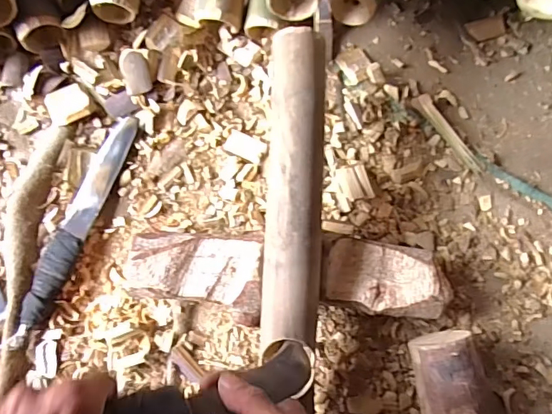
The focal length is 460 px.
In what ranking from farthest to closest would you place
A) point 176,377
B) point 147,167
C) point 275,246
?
point 147,167 > point 176,377 > point 275,246

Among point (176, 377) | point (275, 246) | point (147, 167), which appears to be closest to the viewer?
point (275, 246)

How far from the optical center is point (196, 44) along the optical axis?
1.877 feet

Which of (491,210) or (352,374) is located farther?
(491,210)

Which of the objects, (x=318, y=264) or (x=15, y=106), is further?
(x=15, y=106)

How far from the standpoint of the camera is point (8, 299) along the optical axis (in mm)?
500

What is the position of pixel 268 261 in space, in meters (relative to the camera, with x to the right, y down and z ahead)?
(-0.007, 0.053, 0.446)

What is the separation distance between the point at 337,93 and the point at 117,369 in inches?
16.21

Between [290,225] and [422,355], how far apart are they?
0.181 m

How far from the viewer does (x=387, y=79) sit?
0.583 metres

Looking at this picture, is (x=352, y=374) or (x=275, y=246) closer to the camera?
(x=275, y=246)

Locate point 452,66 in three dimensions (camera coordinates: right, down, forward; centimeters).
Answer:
(23.2, -18.4, 60.0)

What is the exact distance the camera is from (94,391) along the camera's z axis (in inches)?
11.06

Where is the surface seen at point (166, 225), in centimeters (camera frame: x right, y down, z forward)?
(-12.7, 2.2, 53.2)

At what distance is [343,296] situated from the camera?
1.536 feet

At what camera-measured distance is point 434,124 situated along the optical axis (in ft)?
1.867

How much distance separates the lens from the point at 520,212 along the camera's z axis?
0.545 m

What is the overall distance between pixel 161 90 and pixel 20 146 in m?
0.182

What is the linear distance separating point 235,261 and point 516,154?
375 mm

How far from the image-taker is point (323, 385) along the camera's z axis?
494 mm

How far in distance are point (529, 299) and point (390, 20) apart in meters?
0.393

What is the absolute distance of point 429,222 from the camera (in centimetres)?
54.6

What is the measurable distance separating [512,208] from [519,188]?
0.029 metres
